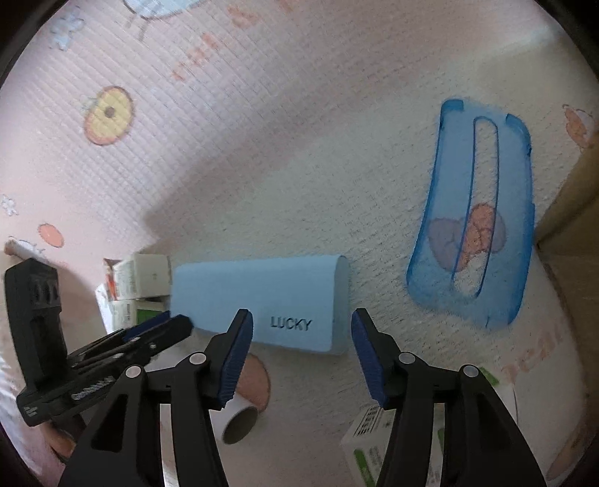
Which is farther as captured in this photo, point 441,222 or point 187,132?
point 187,132

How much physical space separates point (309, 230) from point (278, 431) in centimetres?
17.1

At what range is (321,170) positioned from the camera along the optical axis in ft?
0.570

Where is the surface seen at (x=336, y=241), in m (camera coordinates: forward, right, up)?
(0.158, 0.024, 0.008)

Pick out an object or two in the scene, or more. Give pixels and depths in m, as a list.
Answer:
- blue plastic case [476,232]: 0.115 m
- light blue box marked LUCKY [262,300]: 0.139 m

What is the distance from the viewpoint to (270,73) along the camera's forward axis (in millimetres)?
137

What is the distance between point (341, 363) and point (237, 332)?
0.087m

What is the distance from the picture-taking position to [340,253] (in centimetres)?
15.5

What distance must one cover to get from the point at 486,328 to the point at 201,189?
0.864 feet

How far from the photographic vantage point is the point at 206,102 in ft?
0.503

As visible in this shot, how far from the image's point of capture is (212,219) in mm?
220

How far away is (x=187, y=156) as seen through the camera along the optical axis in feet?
0.618

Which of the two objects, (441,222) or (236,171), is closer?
(441,222)

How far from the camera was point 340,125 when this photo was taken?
0.163 metres

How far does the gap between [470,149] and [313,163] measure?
0.128m

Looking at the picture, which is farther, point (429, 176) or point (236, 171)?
point (236, 171)

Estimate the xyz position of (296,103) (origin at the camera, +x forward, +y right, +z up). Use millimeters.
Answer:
(156, -4, 119)

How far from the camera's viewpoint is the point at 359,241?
0.150 metres
